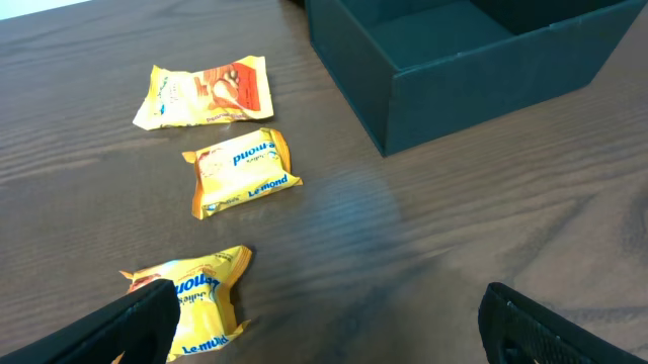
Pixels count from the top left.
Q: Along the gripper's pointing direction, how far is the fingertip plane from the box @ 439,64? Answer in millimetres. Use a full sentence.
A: The approach depth from the fingertips to the box is about 144 mm.
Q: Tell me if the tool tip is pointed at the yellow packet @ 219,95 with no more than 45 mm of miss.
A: No
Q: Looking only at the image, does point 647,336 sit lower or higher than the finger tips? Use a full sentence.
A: Point 647,336 is lower in the image.
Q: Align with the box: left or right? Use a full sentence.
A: To bring the tool in line with the box, nudge it right.
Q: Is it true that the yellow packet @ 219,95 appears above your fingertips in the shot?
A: Yes.
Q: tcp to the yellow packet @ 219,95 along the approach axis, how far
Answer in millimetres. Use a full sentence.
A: Depth-wise, along the approach, the yellow packet @ 219,95 lies in front of the fingers by 214 mm.
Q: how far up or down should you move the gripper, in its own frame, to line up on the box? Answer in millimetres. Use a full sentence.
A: Looking through the wrist camera, the vertical separation between the gripper's forward line and the box is 49 mm up.
